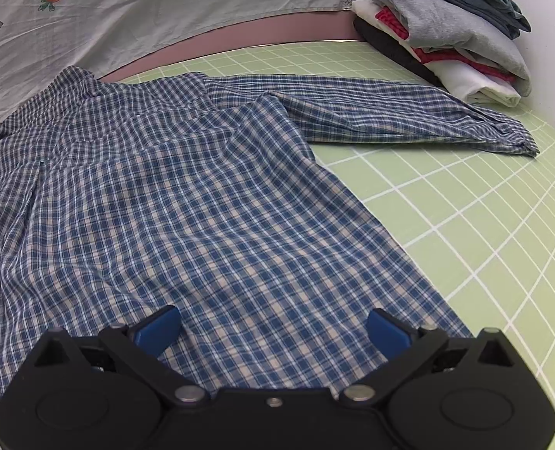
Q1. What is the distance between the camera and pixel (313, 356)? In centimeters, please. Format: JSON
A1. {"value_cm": 12.9}

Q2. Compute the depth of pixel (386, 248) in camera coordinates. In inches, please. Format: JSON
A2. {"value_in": 6.5}

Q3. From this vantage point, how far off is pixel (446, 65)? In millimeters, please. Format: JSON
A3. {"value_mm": 352}

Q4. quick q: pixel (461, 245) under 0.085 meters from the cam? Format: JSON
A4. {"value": false}

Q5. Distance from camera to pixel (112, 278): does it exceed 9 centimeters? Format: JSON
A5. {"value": true}

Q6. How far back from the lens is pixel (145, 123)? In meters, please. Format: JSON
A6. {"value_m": 0.255}

